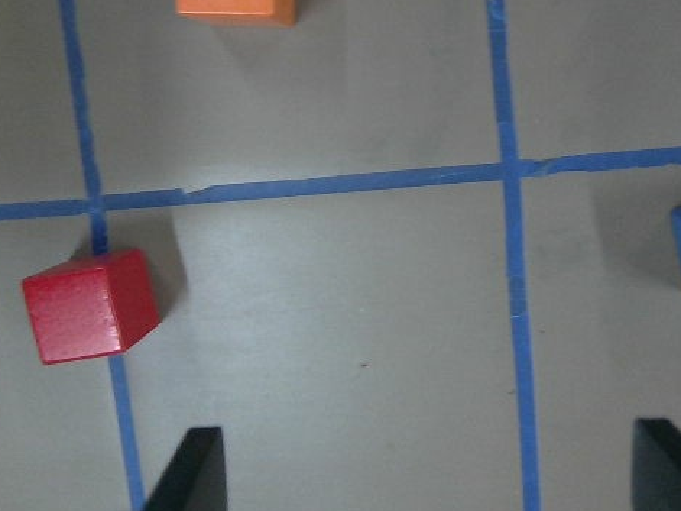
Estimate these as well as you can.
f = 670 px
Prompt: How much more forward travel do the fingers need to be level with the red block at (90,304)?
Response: approx. 198 mm

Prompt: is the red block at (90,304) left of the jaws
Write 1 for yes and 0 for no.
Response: 1

